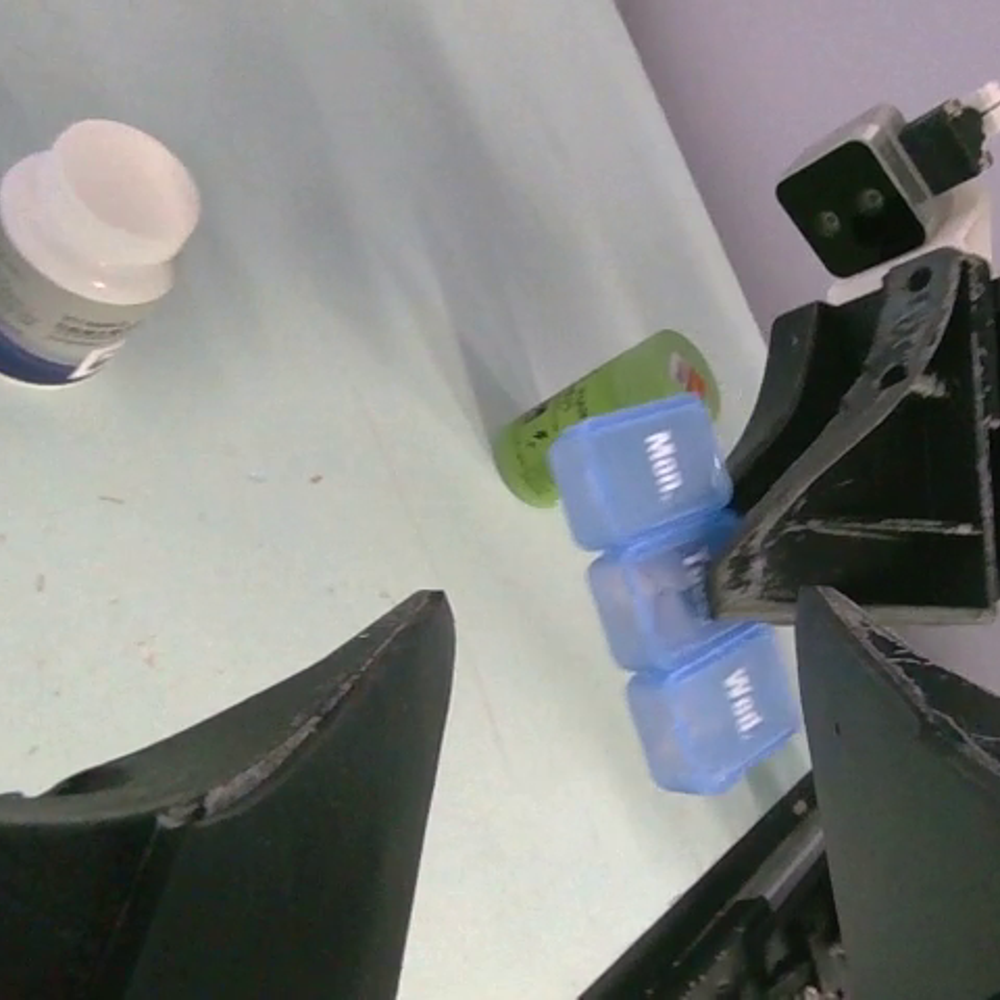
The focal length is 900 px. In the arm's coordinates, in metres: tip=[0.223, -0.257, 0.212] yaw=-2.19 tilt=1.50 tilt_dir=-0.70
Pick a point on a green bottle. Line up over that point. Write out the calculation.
Green bottle: pixel (659, 369)
Going straight down, the gripper lands at: (117, 831)
Offset right in the image ~ 0.129 m
Offset up in the image ~ 0.202 m
Image right, in the arm's axes = (cos(yaw), sin(yaw)) = (cos(-2.19), sin(-2.19)) = (-0.580, -0.814)
Image up, in the arm's axes = (-sin(yaw), cos(yaw)) = (0.814, -0.580)
Move = offset right * image right + offset up * image up = 0.129 * (-0.580, -0.814) + 0.202 * (0.814, -0.580) = (0.090, -0.222) m
Goal = tip + move = (0.223, -0.257) + (0.090, -0.222) = (0.313, -0.479) m
Distance to move = sqrt(0.090**2 + (-0.222)**2) = 0.240 m
Lined up to begin with (within 0.02 m)? 0.240 >= 0.02, so no
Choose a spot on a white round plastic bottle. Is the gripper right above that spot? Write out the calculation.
White round plastic bottle: pixel (57, 280)
Going straight down, the gripper lands at: (117, 831)
Offset right in the image ~ -0.081 m
Offset up in the image ~ 0.125 m
Image right, in the arm's axes = (cos(yaw), sin(yaw)) = (cos(-2.19), sin(-2.19)) = (-0.580, -0.814)
Image up, in the arm's axes = (-sin(yaw), cos(yaw)) = (0.814, -0.580)
Move = offset right * image right + offset up * image up = -0.081 * (-0.580, -0.814) + 0.125 * (0.814, -0.580) = (0.149, -0.007) m
Goal = tip + move = (0.223, -0.257) + (0.149, -0.007) = (0.372, -0.264) m
Distance to move = sqrt(0.149**2 + (-0.007)**2) = 0.149 m
Lined up (within 0.02 m)? 0.149 >= 0.02, so no
